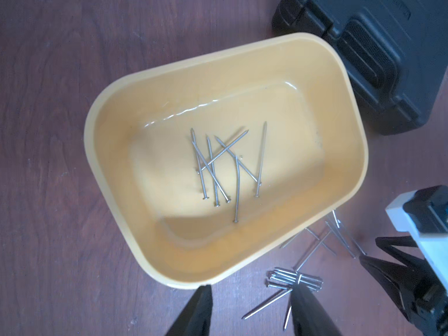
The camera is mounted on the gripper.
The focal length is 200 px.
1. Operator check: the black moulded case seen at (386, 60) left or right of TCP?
right
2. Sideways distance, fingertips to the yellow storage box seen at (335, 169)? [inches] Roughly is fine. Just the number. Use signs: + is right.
4
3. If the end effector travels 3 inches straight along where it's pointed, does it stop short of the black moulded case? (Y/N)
Y
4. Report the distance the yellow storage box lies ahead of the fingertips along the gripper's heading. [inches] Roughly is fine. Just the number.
6
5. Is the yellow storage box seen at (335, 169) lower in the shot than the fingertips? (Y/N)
N
